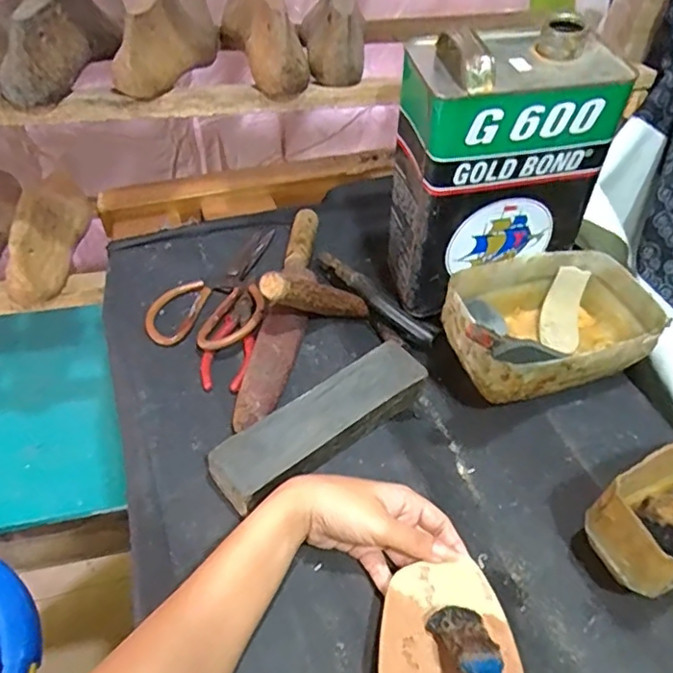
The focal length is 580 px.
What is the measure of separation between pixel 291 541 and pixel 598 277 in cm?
40.1

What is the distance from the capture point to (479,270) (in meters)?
0.542

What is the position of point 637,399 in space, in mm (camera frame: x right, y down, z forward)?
(276, 58, 530)

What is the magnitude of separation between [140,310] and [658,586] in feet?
1.617

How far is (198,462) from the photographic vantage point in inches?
18.48

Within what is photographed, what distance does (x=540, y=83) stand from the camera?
1.438 feet

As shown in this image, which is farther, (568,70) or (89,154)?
(89,154)

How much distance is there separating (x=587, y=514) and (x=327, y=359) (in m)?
0.260

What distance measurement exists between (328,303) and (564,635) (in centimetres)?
33.6

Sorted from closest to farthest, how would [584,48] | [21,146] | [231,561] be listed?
[231,561]
[584,48]
[21,146]

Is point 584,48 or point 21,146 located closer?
point 584,48

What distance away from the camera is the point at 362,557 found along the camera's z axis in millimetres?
413

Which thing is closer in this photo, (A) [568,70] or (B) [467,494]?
(A) [568,70]

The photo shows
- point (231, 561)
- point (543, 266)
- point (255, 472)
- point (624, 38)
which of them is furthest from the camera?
point (624, 38)

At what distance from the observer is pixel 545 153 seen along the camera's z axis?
1.547 feet

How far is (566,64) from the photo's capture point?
463mm

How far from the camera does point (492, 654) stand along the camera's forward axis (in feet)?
1.052

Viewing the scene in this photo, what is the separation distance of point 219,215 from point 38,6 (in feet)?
0.932

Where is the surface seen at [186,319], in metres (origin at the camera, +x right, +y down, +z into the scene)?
(-0.148, -0.017, 0.570)

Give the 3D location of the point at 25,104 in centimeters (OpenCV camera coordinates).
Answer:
(-25.8, -19.2, 47.9)

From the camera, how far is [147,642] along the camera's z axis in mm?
332

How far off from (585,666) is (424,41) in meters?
0.501

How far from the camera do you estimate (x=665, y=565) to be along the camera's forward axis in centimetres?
37.0
